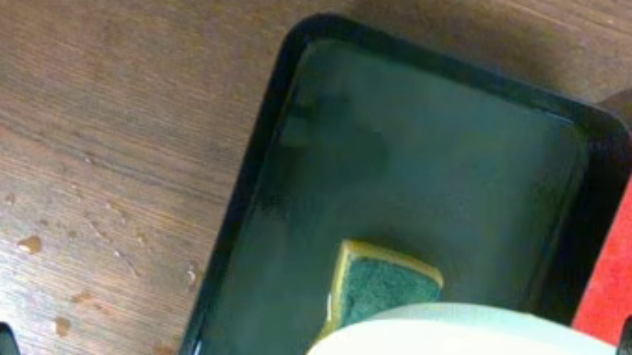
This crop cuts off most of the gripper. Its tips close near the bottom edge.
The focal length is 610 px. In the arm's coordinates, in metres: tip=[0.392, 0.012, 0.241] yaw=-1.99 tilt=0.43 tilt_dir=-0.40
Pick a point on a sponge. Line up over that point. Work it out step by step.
Sponge: pixel (381, 285)
Spot straight below the gripper: (327, 190)
Gap right in the picture ~ 0.029 m
Gap up in the picture ~ -0.048 m
Picture right, in the arm's axes = (cos(yaw), sin(yaw)) = (cos(-1.99), sin(-1.99)) = (-0.407, -0.913)
Picture up, in the arm's axes = (-sin(yaw), cos(yaw)) = (0.913, -0.407)
Move = gap right * picture right + gap up * picture up = 0.029 * (-0.407, -0.913) + (-0.048) * (0.913, -0.407) = (-0.056, -0.007) m
Goal = tip + move = (0.392, 0.012) + (-0.056, -0.007) = (0.336, 0.005) m
Distance to move = sqrt((-0.056)**2 + (-0.007)**2) = 0.056 m
Lined up before moving (within 0.02 m)? 0.056 >= 0.02, so no
